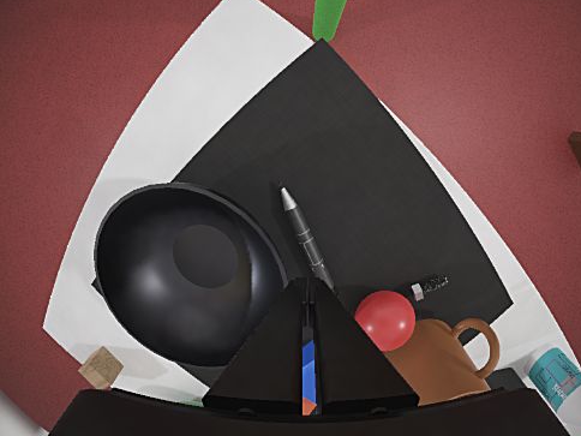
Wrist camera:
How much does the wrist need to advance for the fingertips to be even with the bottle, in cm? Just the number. 1.9
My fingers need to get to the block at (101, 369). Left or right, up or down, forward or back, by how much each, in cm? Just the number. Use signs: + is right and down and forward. [-25.8, 18.2, 7.2]
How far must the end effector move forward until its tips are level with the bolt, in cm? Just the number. 9.2
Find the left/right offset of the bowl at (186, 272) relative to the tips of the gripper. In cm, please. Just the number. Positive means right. -11.4
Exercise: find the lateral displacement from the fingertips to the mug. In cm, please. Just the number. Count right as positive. 12.3
